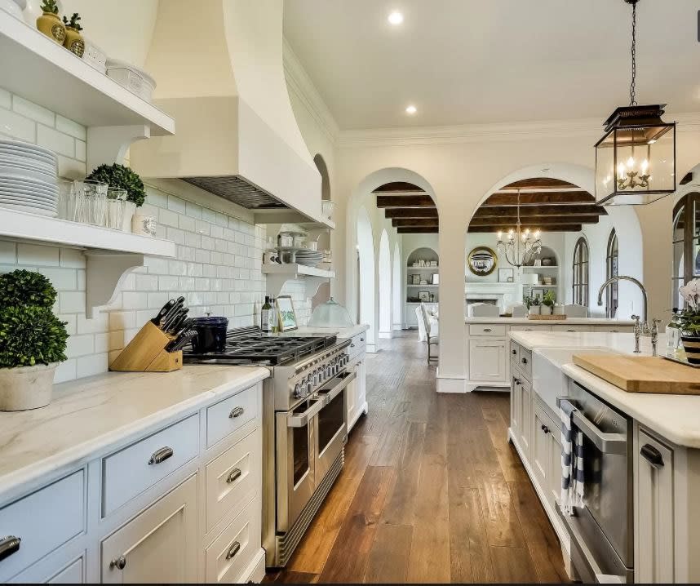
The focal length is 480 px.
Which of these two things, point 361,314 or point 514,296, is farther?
point 514,296

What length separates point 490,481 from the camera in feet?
9.65

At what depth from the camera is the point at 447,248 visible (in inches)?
218

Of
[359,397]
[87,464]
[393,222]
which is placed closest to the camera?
[87,464]

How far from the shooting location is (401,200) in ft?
29.0

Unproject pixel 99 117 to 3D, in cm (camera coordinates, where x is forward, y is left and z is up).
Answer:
(164, 86, 60)

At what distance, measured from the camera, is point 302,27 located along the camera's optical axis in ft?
11.0

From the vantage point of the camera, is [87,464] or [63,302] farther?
[63,302]

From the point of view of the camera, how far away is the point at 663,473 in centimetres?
119

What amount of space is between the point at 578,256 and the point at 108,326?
1249cm

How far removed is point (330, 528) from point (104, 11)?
8.04 ft

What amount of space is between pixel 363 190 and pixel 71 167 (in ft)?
14.9

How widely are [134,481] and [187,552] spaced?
385mm

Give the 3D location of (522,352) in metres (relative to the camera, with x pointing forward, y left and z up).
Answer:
(3.15, -1.14, -0.40)

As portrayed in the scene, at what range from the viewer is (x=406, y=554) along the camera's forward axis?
2.12m

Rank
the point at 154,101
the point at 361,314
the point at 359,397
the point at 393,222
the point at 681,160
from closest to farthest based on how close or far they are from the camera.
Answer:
the point at 154,101, the point at 359,397, the point at 681,160, the point at 361,314, the point at 393,222

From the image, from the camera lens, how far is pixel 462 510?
256cm

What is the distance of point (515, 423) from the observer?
3.49 m

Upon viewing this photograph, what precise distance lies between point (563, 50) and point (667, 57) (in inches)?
35.2

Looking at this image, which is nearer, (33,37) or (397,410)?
(33,37)

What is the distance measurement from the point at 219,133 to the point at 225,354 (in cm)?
95

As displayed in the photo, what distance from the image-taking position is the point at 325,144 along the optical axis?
519 centimetres

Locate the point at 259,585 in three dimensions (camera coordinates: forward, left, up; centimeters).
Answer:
(115, 22, -70)
